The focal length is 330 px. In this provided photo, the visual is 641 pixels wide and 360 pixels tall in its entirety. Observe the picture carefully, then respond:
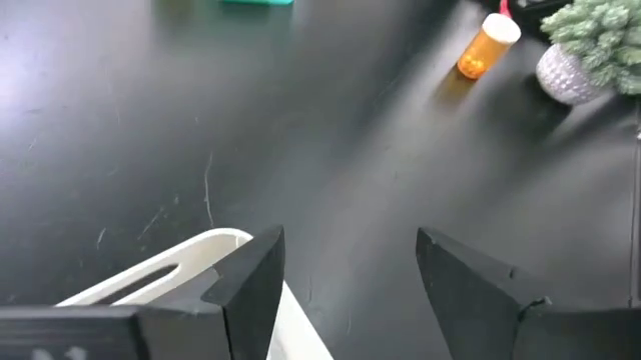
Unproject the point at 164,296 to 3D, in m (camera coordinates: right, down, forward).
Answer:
(-0.031, 0.022, 0.063)

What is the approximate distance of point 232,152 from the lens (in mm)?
285

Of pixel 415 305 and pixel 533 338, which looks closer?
pixel 533 338

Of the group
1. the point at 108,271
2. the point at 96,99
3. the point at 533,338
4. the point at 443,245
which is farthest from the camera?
the point at 96,99

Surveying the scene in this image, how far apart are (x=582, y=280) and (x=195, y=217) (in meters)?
0.368

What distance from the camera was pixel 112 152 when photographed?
258 millimetres

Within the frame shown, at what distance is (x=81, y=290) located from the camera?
0.690 ft

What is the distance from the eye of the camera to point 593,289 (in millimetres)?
315

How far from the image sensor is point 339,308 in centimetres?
24.6

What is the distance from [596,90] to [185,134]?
0.482m

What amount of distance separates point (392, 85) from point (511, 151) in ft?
0.525

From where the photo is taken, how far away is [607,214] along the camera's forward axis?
36.9cm

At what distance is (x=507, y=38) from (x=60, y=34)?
46.6 cm

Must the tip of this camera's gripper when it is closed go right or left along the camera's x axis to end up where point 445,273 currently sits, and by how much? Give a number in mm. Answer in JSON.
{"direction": "right", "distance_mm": 22}

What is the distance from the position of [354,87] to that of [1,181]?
31.3 centimetres

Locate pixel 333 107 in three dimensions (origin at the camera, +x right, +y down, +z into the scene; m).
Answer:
(0.010, -0.079, 0.339)

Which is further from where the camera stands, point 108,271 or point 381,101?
point 381,101

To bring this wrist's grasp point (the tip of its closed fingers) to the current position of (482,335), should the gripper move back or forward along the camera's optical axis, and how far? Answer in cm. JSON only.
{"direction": "back", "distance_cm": 3.9}

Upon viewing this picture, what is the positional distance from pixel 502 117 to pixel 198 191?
0.365 meters

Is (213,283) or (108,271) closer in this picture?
(213,283)

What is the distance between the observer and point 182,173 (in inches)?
10.41

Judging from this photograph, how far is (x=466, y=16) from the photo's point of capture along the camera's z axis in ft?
1.622

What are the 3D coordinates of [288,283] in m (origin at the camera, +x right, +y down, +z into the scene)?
(-0.026, 0.076, 0.246)

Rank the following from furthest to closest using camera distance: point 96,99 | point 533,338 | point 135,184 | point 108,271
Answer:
1. point 96,99
2. point 135,184
3. point 108,271
4. point 533,338

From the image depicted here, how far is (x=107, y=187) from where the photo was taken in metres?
0.244

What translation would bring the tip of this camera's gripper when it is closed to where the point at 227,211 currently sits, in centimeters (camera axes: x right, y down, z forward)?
(-8.6, 0.4, 15.0)

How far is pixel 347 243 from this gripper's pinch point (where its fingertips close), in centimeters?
16.6
